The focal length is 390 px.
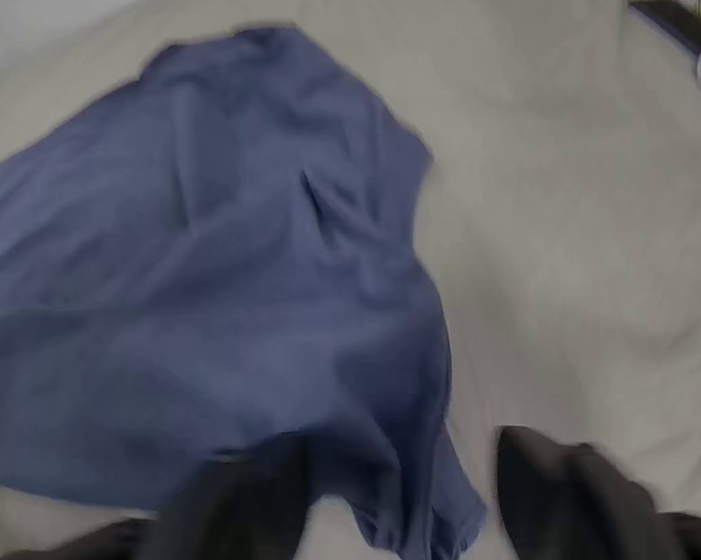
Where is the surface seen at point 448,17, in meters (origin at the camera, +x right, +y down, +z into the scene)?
(0.085, -0.250, 0.303)

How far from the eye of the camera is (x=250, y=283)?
22.4 centimetres

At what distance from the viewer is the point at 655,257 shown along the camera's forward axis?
157mm

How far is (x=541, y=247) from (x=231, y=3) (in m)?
0.548

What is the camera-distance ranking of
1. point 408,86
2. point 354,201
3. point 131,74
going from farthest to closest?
1. point 131,74
2. point 408,86
3. point 354,201

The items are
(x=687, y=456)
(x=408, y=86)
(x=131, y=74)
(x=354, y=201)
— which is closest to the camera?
(x=687, y=456)

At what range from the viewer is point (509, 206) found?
18.9 cm

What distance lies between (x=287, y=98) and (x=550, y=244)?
0.239 metres

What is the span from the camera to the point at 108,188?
0.301 metres

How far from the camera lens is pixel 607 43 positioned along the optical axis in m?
0.249

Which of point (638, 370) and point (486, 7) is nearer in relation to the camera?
point (638, 370)

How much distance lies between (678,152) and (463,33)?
0.207m

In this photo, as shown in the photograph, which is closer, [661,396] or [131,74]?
[661,396]

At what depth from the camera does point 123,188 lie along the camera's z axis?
29.5 centimetres

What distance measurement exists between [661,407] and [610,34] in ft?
1.099

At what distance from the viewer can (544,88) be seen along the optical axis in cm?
23.1

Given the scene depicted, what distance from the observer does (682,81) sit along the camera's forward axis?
8.46 inches

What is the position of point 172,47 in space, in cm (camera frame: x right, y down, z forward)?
(-20.0, -24.3, 34.2)

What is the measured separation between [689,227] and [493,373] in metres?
0.147

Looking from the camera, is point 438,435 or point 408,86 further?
point 408,86

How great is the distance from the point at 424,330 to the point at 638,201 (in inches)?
5.70

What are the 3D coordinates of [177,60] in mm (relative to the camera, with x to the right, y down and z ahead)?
(-180, -214, 323)

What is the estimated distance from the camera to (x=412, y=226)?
195 millimetres
